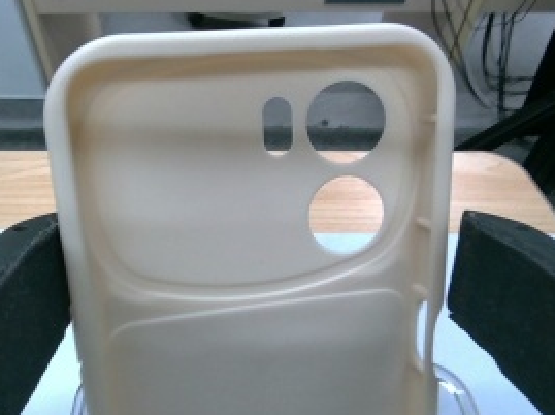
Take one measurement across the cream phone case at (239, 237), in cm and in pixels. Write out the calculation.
Real span ≈ 7.2 cm
Edges: (60, 237), (446, 237)
Apparent span = 446 - 60 = 386 px
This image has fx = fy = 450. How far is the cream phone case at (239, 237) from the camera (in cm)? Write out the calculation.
Distance = focal length * real span / apparent span = 450 * 7.2 / 386 = 8.4 cm
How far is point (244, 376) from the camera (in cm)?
9.7
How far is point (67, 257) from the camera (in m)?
0.083
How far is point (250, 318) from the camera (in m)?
0.091
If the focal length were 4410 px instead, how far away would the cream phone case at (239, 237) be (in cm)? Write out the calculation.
Distance = focal length * real span / apparent span = 4410 * 7.2 / 386 = 82.3 cm
